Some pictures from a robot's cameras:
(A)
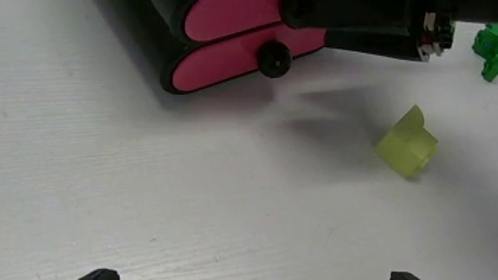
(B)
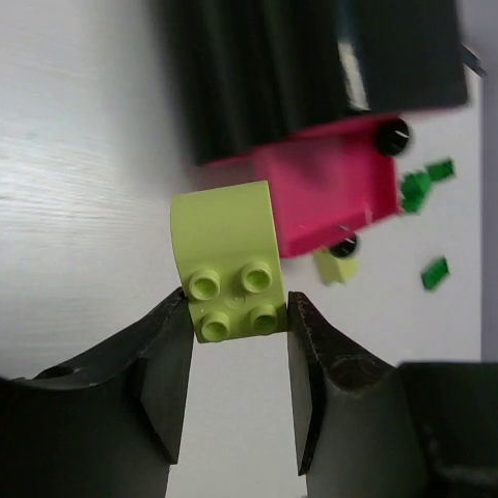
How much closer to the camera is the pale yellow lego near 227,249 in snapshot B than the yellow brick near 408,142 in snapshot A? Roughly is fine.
13 inches
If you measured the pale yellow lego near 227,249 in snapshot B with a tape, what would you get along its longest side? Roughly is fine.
2 inches
